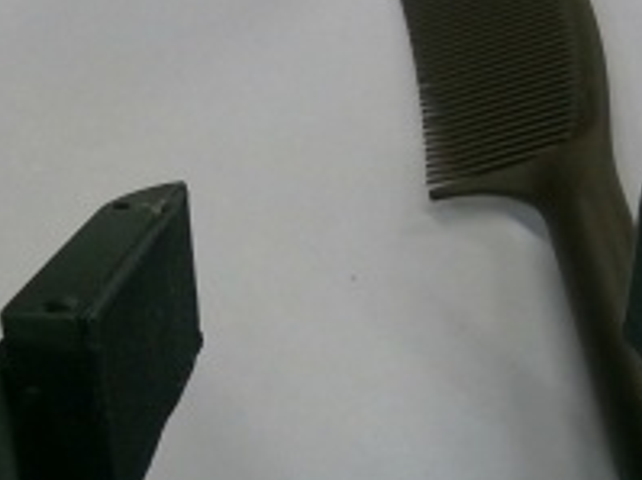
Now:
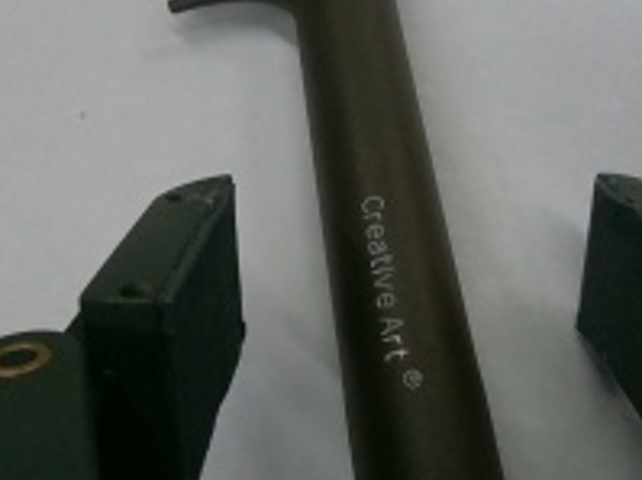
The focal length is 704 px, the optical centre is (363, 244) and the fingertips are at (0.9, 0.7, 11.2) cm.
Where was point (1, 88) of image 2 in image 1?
[277, 248]
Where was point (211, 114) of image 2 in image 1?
[461, 284]
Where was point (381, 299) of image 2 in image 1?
out of view
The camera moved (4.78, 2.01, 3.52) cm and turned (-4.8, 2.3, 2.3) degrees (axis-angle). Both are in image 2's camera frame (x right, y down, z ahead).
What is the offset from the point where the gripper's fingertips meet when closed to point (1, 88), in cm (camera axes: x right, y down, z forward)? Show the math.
Match in image 1: (277, 248)
Lens distortion: small
Corrected for the turn = (277, 248) rotated by (4.8, -2.3, -2.3) degrees = (247, 193)
Disparity in x = 247 - 1 = 246 px
Pixels from centre = 247 - 363 = -116 px
Depth = (focal length * move right - pixels from centre * move ahead) / disparity = (704 * 4.78 - (-116) * 3.52) / 246 = (3365.12 - (-408.32)) / 246 = 3773.44 / 246 = 15.3 cm
Right of the camera = (x - centre x) * depth / focal length = (1 - 363) * 15.3 / 704 = -7.9 cm
Down from the camera = (y - centre y) * depth / focal length = (88 - 244) * 15.3 / 704 = -3.4 cm
Offset = (right, down, depth) - fingertips = (-7.9, -3.4, 15.3) - (0.9, 0.7, 11.2) = (-8.8, -4.1, 4.1) cm
Between the fingers? no
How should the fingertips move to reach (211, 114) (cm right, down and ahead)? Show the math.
Match in image 1: (461, 284)
Lens distortion: small
Corrected for the turn = (461, 284) rotated by (4.8, -2.3, -2.3) degrees = (433, 222)
Disparity in x = 433 - 211 = 222 px
Pixels from centre = 433 - 363 = 70 px
Depth = (focal length * move right - pixels from centre * move ahead) / disparity = (704 * 4.78 - 70 * 3.52) / 222 = (3365.12 - 246.4) / 222 = 3118.72 / 222 = 14.0 cm
Right of the camera = (x - centre x) * depth / focal length = (211 - 363) * 14.0 / 704 = -3.0 cm
Down from the camera = (y - centre y) * depth / focal length = (114 - 244) * 14.0 / 704 = -2.6 cm
Offset = (right, down, depth) - fingertips = (-3.0, -2.6, 14.0) - (0.9, 0.7, 11.2) = (-3.9, -3.3, 2.8) cm
Between the fingers? no
